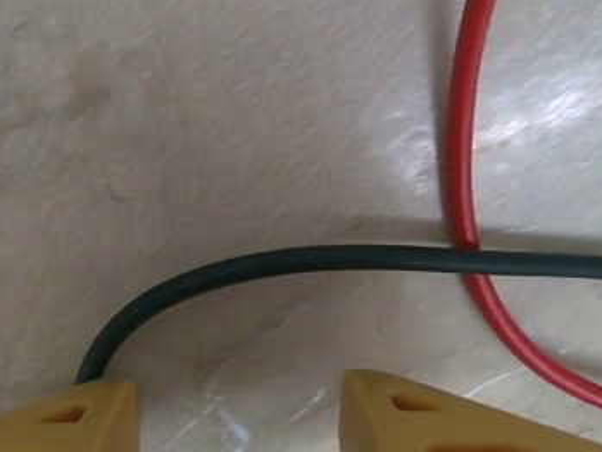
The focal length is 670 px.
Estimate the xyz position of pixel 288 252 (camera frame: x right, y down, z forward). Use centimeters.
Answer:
(-0.2, 0.3, 9.1)

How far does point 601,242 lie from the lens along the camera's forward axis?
0.100 metres

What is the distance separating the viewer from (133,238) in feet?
0.283

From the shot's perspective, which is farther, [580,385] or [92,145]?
[580,385]

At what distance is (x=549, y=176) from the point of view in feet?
0.309

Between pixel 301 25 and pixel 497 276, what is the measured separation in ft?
0.152

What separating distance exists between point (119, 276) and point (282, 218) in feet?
0.075

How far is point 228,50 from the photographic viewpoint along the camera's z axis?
0.078 metres

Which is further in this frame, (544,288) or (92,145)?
(544,288)

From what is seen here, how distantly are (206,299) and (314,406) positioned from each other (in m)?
0.025

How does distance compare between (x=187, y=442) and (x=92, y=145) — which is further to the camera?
(x=187, y=442)

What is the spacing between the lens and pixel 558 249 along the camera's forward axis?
0.327 feet

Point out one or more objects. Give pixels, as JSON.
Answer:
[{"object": "red cable", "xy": [470, 59]}, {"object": "black cable", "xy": [371, 256]}]

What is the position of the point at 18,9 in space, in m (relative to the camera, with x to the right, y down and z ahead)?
(-0.032, -0.024, 0.071)

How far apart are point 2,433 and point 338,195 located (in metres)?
0.049

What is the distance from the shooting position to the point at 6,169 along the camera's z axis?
3.11 inches

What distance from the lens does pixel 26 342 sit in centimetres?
9.0

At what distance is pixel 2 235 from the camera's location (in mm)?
83
